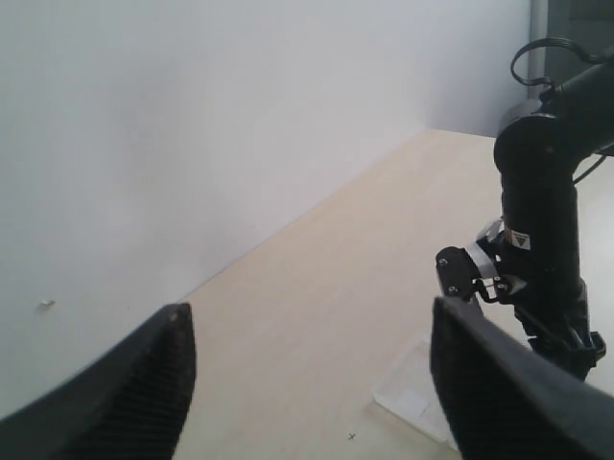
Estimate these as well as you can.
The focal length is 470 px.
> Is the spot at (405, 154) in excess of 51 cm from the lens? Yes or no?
yes
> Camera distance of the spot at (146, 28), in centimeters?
approx. 62.5 cm
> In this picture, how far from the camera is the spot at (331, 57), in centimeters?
approx. 86.4 cm
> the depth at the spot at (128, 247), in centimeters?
approx. 69.8 cm
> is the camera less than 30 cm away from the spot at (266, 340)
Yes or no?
no
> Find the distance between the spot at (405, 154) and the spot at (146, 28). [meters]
approx. 0.633 m
